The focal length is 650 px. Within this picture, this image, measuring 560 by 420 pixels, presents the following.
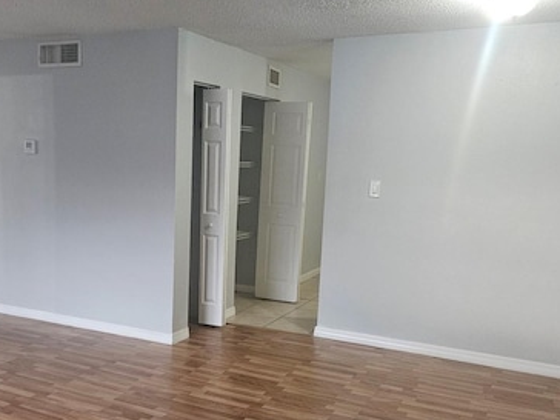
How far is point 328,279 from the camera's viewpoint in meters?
5.05

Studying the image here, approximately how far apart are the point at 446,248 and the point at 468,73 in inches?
46.8

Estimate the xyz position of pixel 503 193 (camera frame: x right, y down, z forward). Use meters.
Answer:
(1.47, -0.10, 4.54)

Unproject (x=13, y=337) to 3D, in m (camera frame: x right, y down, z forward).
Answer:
(-2.05, 0.98, 4.71)

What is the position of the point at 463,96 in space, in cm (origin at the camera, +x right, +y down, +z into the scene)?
(122, -75, 461)

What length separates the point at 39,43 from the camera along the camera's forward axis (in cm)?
504

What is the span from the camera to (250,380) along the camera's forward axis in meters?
4.10

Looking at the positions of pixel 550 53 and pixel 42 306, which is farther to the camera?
pixel 42 306

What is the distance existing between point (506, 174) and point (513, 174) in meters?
0.04

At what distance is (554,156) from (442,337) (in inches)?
56.1

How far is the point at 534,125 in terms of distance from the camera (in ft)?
14.6

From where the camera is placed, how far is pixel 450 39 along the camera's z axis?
4633 mm

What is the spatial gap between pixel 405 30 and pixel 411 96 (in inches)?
17.6

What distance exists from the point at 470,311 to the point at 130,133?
9.07ft

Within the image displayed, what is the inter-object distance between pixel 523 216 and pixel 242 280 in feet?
10.4

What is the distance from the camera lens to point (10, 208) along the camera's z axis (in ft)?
17.4

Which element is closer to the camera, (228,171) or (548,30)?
(548,30)

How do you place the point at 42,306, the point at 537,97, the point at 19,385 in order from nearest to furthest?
1. the point at 19,385
2. the point at 537,97
3. the point at 42,306

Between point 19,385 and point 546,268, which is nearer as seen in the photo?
point 19,385

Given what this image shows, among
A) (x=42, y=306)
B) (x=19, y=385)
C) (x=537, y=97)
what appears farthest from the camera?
(x=42, y=306)

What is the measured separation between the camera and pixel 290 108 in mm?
6224

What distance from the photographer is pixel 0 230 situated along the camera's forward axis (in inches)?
211

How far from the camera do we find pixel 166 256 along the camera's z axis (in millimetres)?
4736
